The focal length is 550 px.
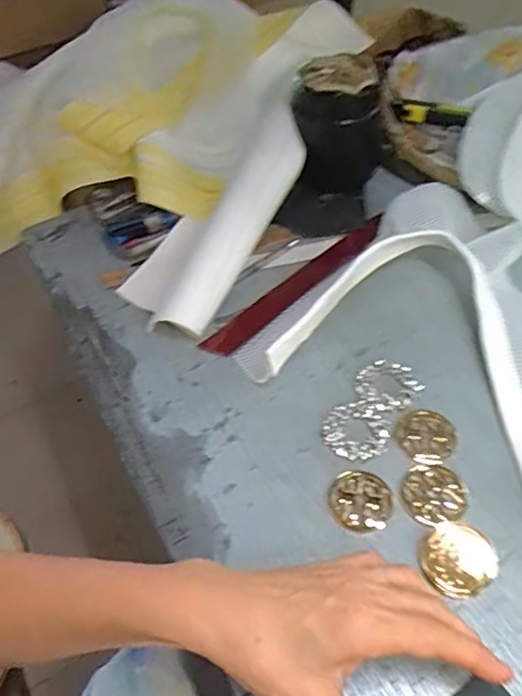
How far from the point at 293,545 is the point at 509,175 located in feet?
1.278

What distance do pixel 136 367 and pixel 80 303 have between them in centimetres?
10.2

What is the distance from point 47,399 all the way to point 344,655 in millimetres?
1243

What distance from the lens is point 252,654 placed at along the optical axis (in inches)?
11.27

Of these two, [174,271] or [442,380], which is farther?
[174,271]

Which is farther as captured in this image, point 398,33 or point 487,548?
point 398,33

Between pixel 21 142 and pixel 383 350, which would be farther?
pixel 21 142

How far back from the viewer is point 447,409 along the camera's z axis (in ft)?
1.442

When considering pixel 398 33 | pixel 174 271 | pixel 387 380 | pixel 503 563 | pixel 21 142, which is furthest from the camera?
pixel 398 33

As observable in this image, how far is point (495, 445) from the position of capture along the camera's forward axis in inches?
16.44

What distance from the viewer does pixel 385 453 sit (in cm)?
42.1

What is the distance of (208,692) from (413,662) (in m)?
0.188

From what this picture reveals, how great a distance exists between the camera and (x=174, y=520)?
40.2 centimetres

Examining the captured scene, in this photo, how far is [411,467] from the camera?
1.357 ft

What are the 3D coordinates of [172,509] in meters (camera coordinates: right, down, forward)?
(-0.066, 0.121, 0.407)

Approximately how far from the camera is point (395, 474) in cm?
41.1

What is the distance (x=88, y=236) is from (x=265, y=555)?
15.13 inches

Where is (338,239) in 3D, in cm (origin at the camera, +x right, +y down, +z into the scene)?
(8.0, -11.3, 56.9)

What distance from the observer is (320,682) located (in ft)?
0.942

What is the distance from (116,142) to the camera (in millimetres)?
619

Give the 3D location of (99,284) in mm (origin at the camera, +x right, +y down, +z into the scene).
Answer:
(-162, -64, 548)

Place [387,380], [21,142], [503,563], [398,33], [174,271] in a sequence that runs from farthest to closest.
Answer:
[398,33], [21,142], [174,271], [387,380], [503,563]

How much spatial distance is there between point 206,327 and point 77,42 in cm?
41.4
